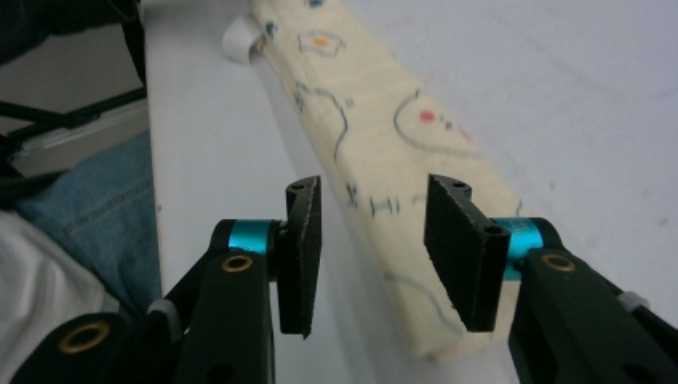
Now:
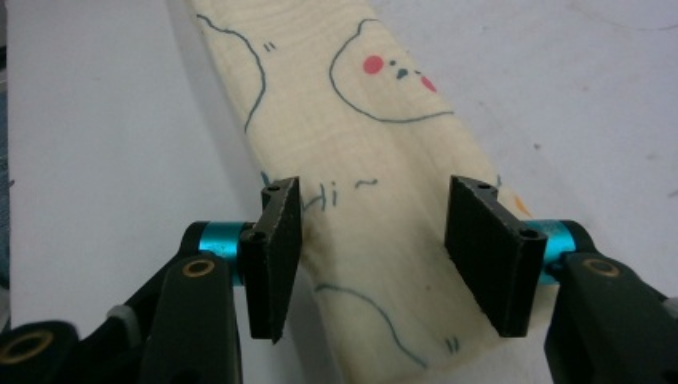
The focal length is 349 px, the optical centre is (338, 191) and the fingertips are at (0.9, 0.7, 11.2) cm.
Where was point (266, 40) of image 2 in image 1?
[347, 98]
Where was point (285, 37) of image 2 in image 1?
[361, 96]
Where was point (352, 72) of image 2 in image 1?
[411, 120]
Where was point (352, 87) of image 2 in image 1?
[411, 129]
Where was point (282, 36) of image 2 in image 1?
[359, 95]
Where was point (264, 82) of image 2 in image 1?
[346, 125]
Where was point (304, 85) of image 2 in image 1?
[376, 127]
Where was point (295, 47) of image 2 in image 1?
[369, 102]
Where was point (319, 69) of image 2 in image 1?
[386, 117]
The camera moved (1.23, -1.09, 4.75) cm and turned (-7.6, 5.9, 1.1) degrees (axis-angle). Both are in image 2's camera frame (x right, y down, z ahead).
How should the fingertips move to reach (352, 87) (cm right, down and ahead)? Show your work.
In image 1: (411, 129)
Lens distortion: small
With the camera's turn undone = (411, 129) rotated by (7.6, -5.9, -1.1) degrees = (374, 80)
Disparity in x = 374 - 352 = 22 px
Pixels from centre = 374 - 338 = 36 px
Depth = (focal length × move right - pixels from centre × move ahead) / disparity = (349 × 1.23 - 36 × 4.75) / 22 = (429.27 - 171) / 22 = 258.27 / 22 = 11.7 cm
Right of the camera = (x - centre x) × depth / focal length = (352 - 338) × 11.7 / 349 = 0.5 cm
Down from the camera = (y - centre y) × depth / focal length = (87 - 191) × 11.7 / 349 = -3.5 cm
Offset = (right, down, depth) - fingertips = (0.5, -3.5, 11.7) - (0.9, 0.7, 11.2) = (-0.4, -4.2, 0.5) cm
Would the fingertips close on that exact spot? no
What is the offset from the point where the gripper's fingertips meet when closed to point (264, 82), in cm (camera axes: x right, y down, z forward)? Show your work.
In image 1: (346, 125)
Lens distortion: small
With the camera's turn undone = (346, 125) rotated by (7.6, -5.9, -1.1) degrees = (308, 75)
Disparity in x = 308 - 264 = 44 px
Pixels from centre = 308 - 338 = -30 px
Depth = (focal length × move right - pixels from centre × move ahead) / disparity = (349 × 1.23 - (-30) × 4.75) / 44 = (429.27 - (-142.5)) / 44 = 571.77 / 44 = 13.0 cm
Right of the camera = (x - centre x) × depth / focal length = (264 - 338) × 13.0 / 349 = -2.8 cm
Down from the camera = (y - centre y) × depth / focal length = (82 - 191) × 13.0 / 349 = -4.1 cm
Offset = (right, down, depth) - fingertips = (-2.8, -4.1, 13.0) - (0.9, 0.7, 11.2) = (-3.7, -4.8, 1.8) cm
Would the fingertips close on that exact spot? no
